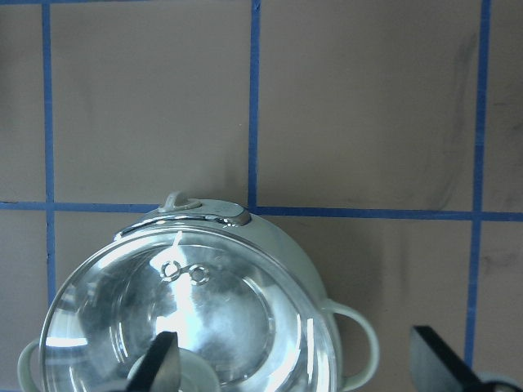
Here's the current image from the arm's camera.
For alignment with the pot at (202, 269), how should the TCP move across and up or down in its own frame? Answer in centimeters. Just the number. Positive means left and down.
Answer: +7.5, +3.8
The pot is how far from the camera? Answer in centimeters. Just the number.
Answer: 38.5
